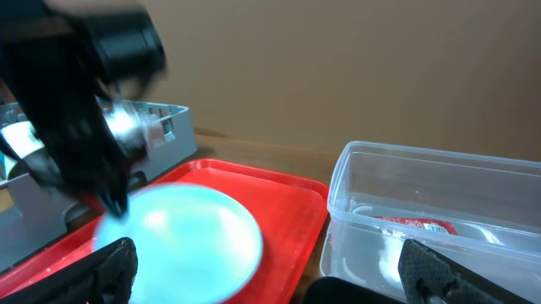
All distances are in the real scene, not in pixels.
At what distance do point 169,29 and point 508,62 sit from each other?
0.673 meters

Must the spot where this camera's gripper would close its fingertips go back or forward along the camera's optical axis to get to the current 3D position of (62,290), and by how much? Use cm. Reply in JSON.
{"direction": "back", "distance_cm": 3.3}

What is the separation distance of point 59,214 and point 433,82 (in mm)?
638

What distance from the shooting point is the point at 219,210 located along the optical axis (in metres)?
0.379

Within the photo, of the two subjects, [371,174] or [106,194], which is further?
[371,174]

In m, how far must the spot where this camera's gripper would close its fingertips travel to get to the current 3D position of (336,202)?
0.203

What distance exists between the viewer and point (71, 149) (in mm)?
232

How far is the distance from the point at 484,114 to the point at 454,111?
4.8 centimetres

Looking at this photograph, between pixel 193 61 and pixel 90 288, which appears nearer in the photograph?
pixel 90 288

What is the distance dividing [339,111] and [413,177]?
233 mm

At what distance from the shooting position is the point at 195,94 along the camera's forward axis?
0.694 meters

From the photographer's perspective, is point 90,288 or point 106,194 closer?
point 90,288

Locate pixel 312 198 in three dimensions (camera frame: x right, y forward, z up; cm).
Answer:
(7.3, 44.8, -7.8)

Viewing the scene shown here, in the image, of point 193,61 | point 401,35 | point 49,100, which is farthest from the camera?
point 193,61

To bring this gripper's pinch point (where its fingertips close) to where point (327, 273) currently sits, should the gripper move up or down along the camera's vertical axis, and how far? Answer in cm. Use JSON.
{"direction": "down", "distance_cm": 10.3}

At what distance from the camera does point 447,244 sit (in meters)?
0.221

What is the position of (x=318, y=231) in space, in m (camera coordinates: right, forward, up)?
(0.067, 0.365, -0.108)

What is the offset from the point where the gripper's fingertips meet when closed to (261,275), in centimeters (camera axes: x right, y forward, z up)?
(-0.7, 21.9, -10.8)

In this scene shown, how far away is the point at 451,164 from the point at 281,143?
367 mm

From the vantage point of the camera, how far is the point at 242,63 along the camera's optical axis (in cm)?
61.4

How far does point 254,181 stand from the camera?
19.85 inches

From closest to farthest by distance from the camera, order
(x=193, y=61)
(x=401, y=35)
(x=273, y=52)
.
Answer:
(x=401, y=35), (x=273, y=52), (x=193, y=61)

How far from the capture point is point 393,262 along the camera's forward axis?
0.254 metres

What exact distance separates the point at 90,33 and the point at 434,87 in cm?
52.5

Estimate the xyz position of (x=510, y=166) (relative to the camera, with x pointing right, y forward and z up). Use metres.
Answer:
(0.300, 0.336, -0.019)

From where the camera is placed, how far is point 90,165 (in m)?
0.243

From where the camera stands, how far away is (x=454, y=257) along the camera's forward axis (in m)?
0.226
